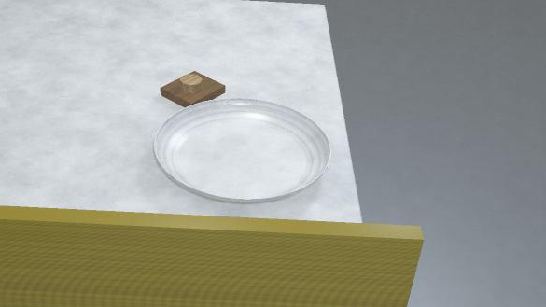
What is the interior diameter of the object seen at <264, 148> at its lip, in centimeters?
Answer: 25.5
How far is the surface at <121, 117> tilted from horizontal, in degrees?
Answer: 0
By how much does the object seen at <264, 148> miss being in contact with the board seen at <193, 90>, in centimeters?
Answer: 2.7
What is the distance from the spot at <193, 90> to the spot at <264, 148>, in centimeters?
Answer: 17.9
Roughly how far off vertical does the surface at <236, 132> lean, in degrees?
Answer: 90
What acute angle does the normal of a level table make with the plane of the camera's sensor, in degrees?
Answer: 35
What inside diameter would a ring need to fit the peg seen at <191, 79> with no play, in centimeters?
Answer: 3.6
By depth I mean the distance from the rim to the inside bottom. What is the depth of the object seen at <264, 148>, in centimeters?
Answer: 2.6
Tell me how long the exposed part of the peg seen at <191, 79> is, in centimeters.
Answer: 1.6
